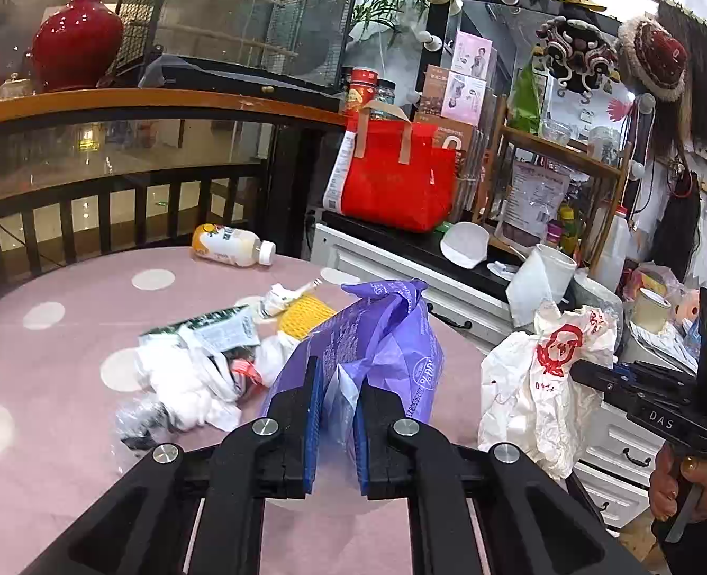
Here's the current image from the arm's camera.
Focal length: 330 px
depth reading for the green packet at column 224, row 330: 0.307m
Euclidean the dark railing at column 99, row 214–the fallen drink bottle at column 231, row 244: 0.730m
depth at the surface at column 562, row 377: 0.203m
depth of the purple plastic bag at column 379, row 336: 0.112m
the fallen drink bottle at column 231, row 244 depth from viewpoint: 0.507m
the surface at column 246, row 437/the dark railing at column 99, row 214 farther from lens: The dark railing at column 99, row 214
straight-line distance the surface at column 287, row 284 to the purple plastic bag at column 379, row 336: 0.428m
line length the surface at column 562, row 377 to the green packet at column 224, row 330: 0.308m
